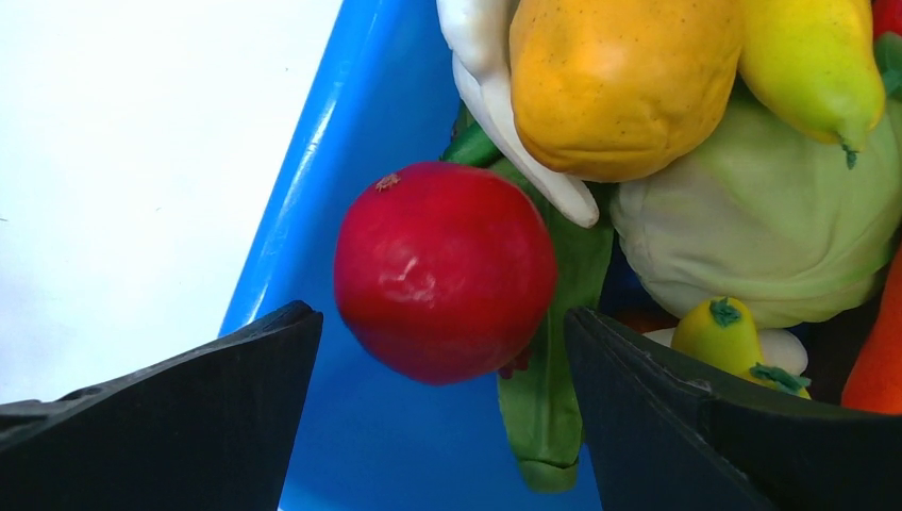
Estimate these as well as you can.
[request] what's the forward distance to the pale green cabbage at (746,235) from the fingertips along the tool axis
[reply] 0.7 centimeters.
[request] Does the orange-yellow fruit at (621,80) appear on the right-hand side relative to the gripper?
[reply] Yes.
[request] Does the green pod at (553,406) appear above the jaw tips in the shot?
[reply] No.
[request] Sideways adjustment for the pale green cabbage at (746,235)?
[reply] 8.9 centimeters right.
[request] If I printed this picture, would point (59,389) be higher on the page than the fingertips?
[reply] No.
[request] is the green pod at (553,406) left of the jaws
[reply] No.
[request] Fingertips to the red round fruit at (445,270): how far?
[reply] 3.7 centimeters.
